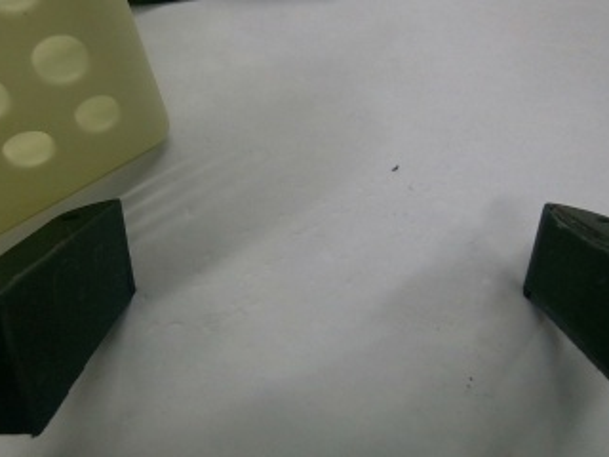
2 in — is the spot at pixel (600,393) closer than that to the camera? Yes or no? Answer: no
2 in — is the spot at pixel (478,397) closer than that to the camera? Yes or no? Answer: no
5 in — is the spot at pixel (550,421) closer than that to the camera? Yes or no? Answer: yes
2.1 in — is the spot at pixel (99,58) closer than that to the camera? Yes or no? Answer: no
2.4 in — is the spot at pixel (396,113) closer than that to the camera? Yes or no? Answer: no
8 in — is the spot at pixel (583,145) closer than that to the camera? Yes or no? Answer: yes
